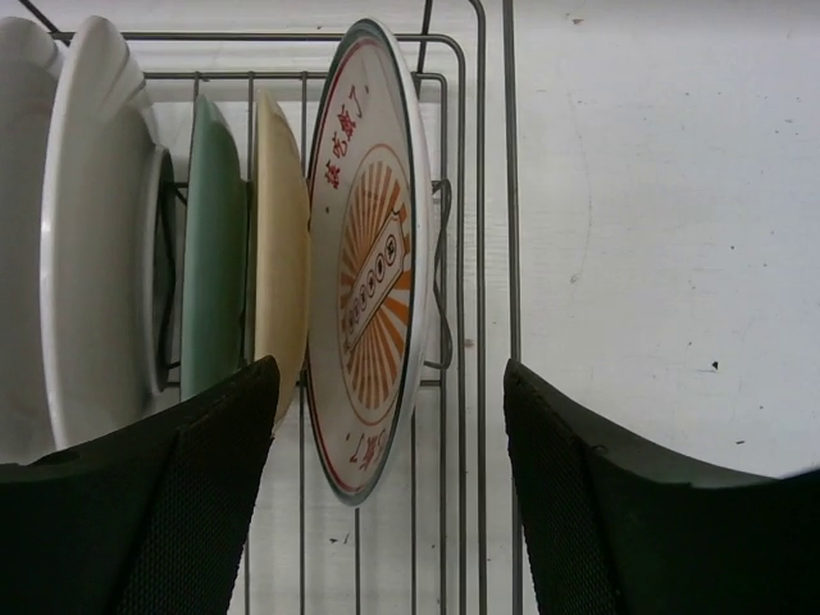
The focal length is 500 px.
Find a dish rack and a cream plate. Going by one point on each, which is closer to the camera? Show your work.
Dish rack: at (351, 566), depth ≈ 29.4 cm
Cream plate: at (283, 204), depth ≈ 16.6 cm
Comparison: 16.6 < 29.4
Closer: cream plate
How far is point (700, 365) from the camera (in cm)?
29.9
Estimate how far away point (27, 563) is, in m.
0.06
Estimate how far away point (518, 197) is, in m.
0.30
